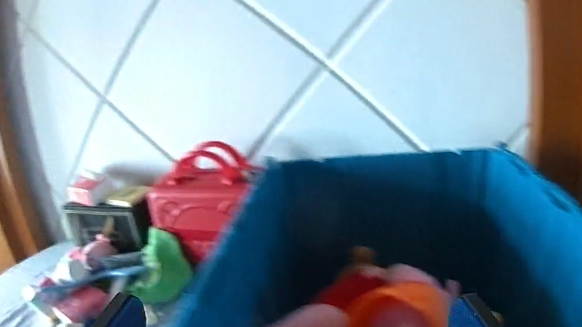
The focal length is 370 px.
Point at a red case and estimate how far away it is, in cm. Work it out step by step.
Pixel: (192, 202)
Opposite edges: (169, 231), (243, 157)
Span in the image = √((243 − 169)² + (231 − 157)²) = 105 px
Actual span ≈ 23.0 cm
Depth = focal length × actual span / span in the image = 370 × 23.0 / 105 = 81.0 cm
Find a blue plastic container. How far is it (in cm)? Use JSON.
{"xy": [475, 218], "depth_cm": 59.7}
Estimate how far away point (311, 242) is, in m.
0.640
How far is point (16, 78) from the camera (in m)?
0.922
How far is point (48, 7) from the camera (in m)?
0.812
